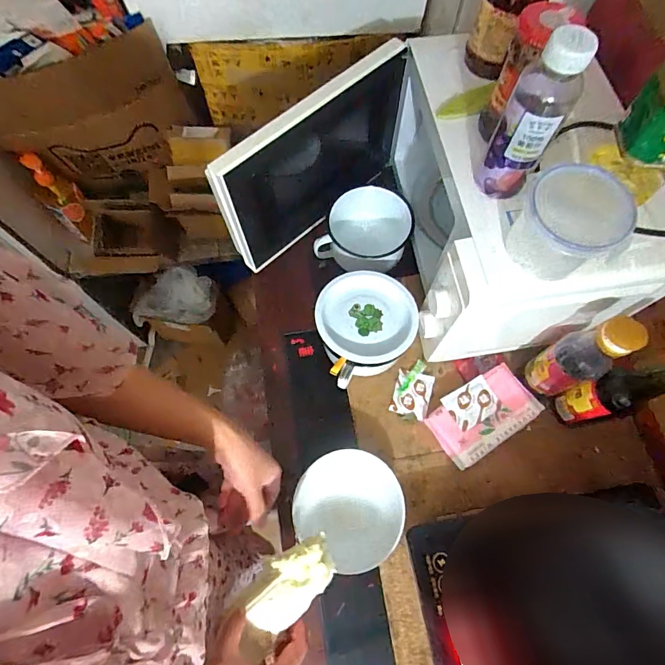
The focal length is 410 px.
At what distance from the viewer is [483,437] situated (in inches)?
23.74

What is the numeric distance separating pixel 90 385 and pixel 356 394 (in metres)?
0.397

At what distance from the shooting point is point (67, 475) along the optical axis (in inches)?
7.77

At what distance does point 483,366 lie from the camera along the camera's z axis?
677mm

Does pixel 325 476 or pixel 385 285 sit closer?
pixel 325 476

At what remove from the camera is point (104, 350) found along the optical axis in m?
0.348

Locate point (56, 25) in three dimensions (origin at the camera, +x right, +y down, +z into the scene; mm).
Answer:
(-418, -464, 614)

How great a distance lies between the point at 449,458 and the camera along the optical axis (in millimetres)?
621

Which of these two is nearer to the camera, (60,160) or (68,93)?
(68,93)

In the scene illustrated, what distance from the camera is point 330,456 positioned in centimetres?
57.0

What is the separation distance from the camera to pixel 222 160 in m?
0.513

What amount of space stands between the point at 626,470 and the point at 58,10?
105.0cm

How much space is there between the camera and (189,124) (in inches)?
35.37

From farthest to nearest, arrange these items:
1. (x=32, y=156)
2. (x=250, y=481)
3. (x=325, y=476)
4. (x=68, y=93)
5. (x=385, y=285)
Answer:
(x=32, y=156) > (x=68, y=93) > (x=385, y=285) > (x=325, y=476) > (x=250, y=481)

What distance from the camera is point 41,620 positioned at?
0.180m

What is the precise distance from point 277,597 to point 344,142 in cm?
71.5

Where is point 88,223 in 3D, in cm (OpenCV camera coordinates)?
(-60.6, -27.1, 100.8)

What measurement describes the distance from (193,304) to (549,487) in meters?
1.020

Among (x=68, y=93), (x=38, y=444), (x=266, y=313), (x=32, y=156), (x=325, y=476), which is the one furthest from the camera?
(x=266, y=313)

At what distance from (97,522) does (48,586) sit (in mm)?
36

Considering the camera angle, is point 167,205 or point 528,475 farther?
point 167,205

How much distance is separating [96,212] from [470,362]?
0.904 metres

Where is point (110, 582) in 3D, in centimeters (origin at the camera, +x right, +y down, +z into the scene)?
(-11.9, 13.5, 21.8)
